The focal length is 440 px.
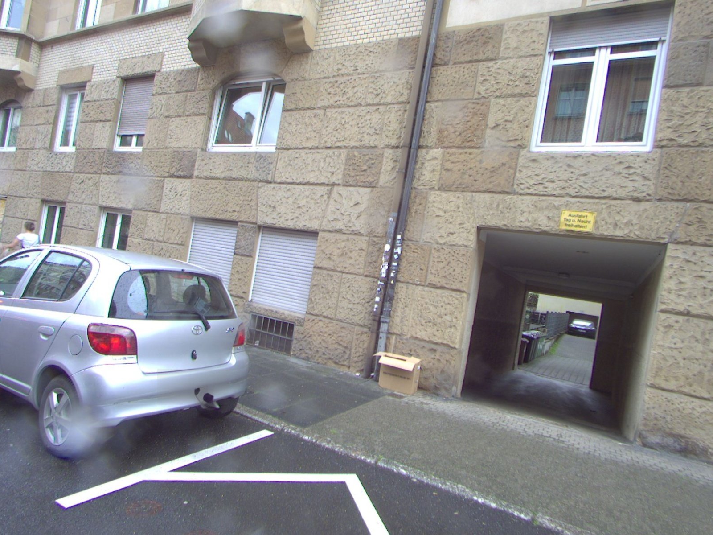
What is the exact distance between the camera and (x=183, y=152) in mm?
9482

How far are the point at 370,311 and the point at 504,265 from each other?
535cm

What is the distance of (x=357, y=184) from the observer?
7285 millimetres

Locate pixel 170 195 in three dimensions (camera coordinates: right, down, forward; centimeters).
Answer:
(-409, -150, 955)

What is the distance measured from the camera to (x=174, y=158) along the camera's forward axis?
958 centimetres

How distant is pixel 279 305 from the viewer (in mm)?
7931

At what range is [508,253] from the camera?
28.6ft

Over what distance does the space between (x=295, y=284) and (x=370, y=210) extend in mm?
1907

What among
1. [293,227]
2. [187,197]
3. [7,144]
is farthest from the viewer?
[7,144]

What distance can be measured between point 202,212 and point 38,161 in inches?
285

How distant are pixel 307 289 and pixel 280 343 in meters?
1.10

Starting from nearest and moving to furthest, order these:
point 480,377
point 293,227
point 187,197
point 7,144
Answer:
point 293,227 < point 187,197 < point 480,377 < point 7,144

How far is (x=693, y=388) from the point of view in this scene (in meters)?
4.95

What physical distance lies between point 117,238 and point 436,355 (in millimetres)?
8407

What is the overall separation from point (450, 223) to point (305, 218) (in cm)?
258

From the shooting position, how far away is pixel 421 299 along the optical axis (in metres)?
6.52

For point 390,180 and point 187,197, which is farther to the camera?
point 187,197

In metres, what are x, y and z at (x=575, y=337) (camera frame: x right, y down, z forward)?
(14.99, 4.64, 30.62)

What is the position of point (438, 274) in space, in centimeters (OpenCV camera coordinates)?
(119, 10, 641)

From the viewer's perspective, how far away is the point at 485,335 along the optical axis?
10.3 meters

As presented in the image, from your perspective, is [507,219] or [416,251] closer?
[507,219]

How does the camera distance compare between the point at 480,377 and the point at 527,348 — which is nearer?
the point at 480,377

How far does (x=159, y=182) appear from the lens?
31.9 ft
